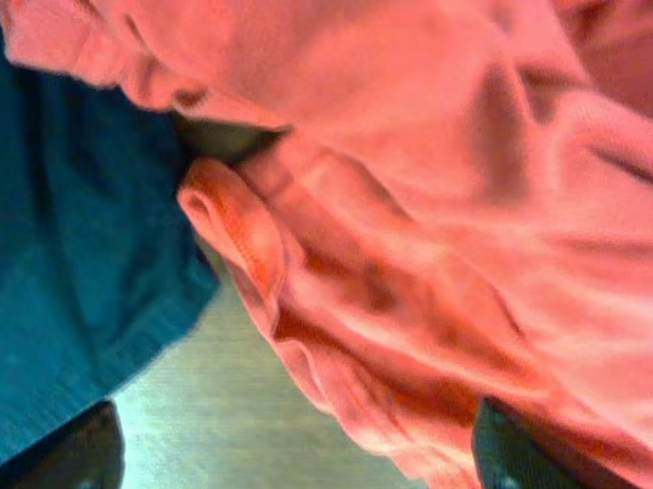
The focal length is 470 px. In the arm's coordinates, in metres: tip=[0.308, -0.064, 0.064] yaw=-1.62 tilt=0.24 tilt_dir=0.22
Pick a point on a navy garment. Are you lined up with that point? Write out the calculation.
Navy garment: pixel (27, 277)
Going straight down, the gripper lands at: (311, 317)
Gap right in the picture: about -0.093 m
Gap up in the picture: about 0.014 m
Picture right, in the arm's axes = (cos(yaw), sin(yaw)) = (cos(-1.62), sin(-1.62)) = (-0.049, -0.999)
Picture up, in the arm's axes = (-sin(yaw), cos(yaw)) = (0.999, -0.049)
Move = gap right * picture right + gap up * picture up = -0.093 * (-0.049, -0.999) + 0.014 * (0.999, -0.049) = (0.019, 0.092) m
Target = tip + move = (0.308, -0.064) + (0.019, 0.092) = (0.327, 0.028) m
Length of the move = sqrt(0.019^2 + 0.092^2) = 0.094 m
Lined up (within 0.02 m)? 0.094 >= 0.02, so no
